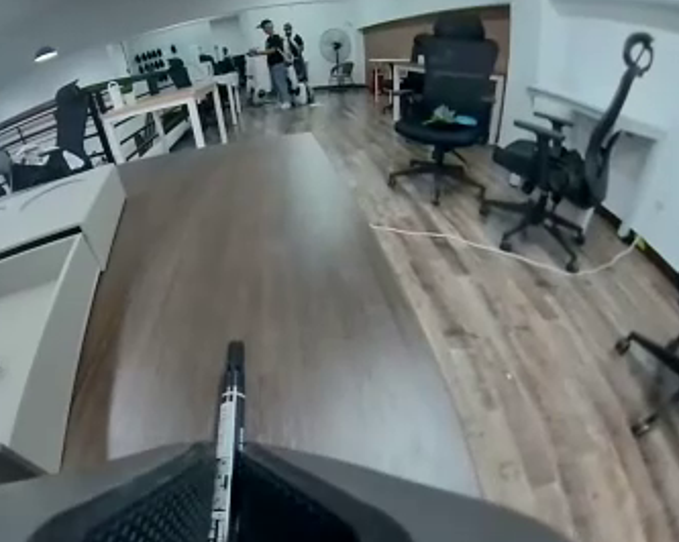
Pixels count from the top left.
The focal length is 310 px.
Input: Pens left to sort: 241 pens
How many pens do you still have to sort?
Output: I still have 241 pens to sort.
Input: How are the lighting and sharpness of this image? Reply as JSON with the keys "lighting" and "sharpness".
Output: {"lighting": "bright indoor", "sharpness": "slightly soft"}
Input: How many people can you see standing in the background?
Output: Two people
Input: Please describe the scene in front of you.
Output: You are over a brown wood-look surface in an office-like room, with a pen-like object with a dark tip near your gripper and a pale open box or drawer on the left. Black office chairs stand on the wood-look floor to the right, with a pale cable running across it. Farther back there are tables, a standing fan and people.
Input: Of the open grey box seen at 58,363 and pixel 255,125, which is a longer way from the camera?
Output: I'd go with pixel 255,125.
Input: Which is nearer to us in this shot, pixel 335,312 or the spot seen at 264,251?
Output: Pretty sure it's pixel 335,312.
